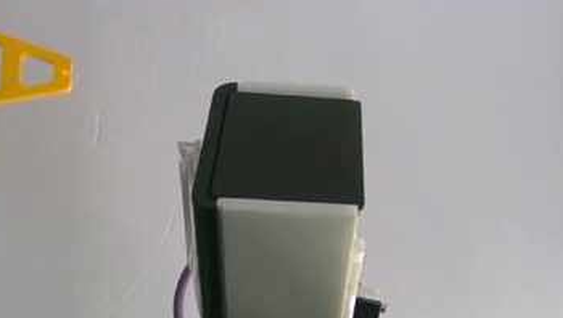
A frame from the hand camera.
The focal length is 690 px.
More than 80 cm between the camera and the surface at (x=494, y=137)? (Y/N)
Y.
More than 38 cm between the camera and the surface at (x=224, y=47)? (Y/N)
Y.
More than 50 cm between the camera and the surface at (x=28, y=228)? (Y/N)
Y.
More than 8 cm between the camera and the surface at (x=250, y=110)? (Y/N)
Y.
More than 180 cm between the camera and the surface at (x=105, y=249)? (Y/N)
N.
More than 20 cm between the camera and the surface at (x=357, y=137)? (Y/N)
N.
